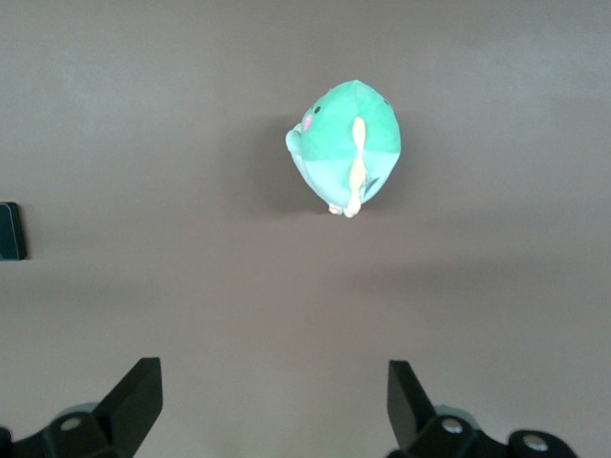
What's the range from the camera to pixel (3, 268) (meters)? Estimated at 0.566m.
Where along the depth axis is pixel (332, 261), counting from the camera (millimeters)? Roughly 580mm from the viewpoint.
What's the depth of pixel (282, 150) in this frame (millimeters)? About 542mm from the camera.
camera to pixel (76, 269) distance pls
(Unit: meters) Roughly 0.570m.
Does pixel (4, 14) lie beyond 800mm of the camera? No.
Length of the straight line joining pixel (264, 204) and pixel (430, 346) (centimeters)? Roughly 34.9cm in a straight line.
